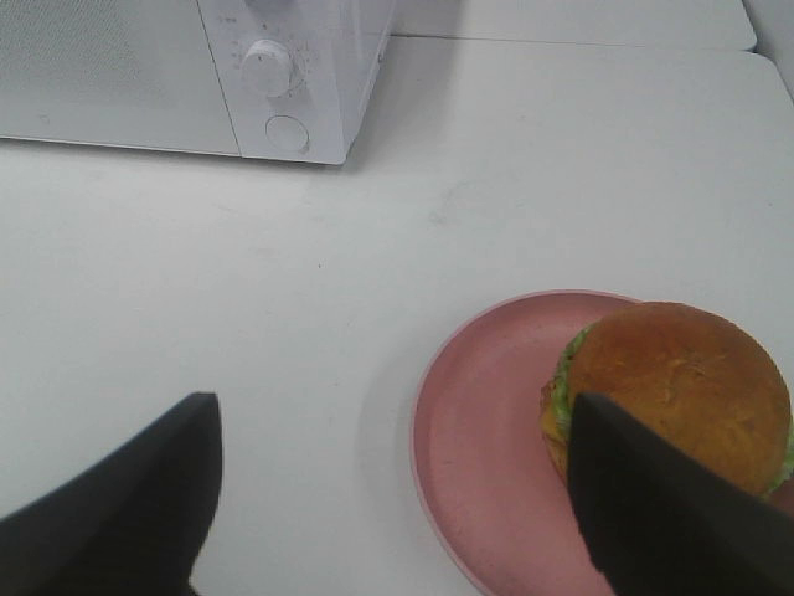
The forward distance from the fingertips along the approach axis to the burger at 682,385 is 6in.
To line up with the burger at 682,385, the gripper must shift right.
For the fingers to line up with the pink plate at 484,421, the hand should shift 2in to the right.
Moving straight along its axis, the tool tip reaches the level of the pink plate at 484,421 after 9in.
